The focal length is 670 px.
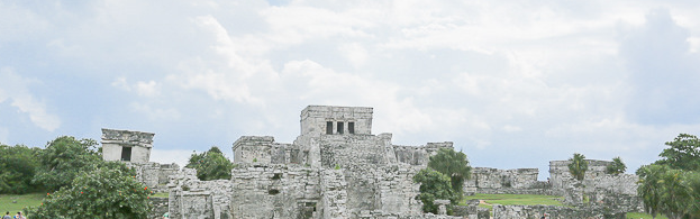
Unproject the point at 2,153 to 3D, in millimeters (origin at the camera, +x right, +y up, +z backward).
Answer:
(-26011, -3278, -49376)

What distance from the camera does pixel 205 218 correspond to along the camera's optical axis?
19028 mm

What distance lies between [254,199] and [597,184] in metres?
41.3

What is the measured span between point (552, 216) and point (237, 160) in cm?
3186

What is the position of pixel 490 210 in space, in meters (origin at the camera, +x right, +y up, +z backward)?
(8.08, -5.84, -39.03)

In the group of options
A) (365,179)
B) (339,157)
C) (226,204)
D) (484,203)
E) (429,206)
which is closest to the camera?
(226,204)

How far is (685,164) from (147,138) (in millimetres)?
45057

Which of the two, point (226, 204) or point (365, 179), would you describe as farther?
point (365, 179)

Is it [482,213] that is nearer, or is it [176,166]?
[482,213]

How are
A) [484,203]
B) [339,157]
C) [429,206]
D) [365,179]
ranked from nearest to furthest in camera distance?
[365,179]
[429,206]
[484,203]
[339,157]

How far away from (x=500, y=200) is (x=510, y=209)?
1274 inches

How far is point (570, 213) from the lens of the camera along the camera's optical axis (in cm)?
4110

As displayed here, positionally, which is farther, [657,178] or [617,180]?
[617,180]

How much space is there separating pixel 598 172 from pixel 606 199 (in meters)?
19.3

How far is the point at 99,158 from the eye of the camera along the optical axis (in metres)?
47.7

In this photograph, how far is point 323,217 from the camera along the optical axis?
19.8m

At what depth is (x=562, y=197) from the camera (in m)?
56.3

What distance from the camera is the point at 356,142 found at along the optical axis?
5934 centimetres

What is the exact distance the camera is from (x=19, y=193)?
4656 cm

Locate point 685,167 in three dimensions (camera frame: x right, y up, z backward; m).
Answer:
(28.17, -4.92, -57.51)

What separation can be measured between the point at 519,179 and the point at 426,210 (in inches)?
1372

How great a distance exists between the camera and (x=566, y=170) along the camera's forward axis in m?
69.2

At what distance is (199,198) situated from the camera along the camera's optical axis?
19.0 m
